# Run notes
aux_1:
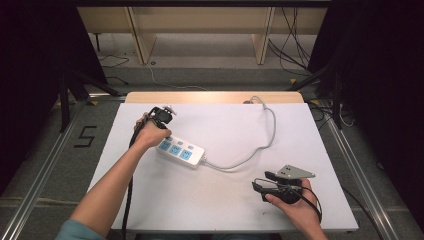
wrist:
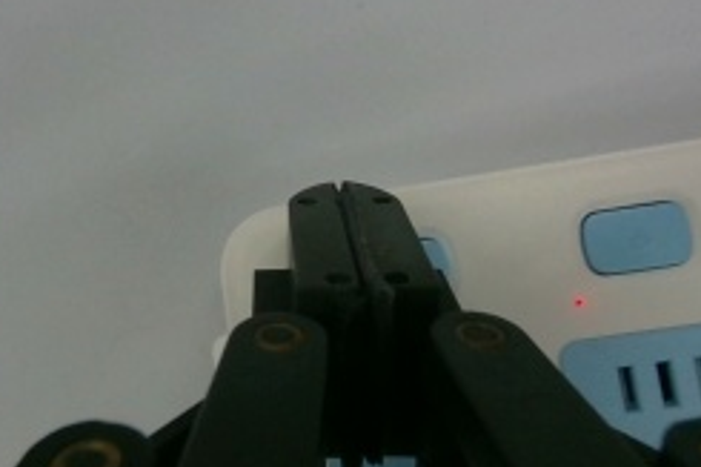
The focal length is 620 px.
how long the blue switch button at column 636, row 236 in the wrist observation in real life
1.9 cm
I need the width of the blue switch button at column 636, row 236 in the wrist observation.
1.1 cm
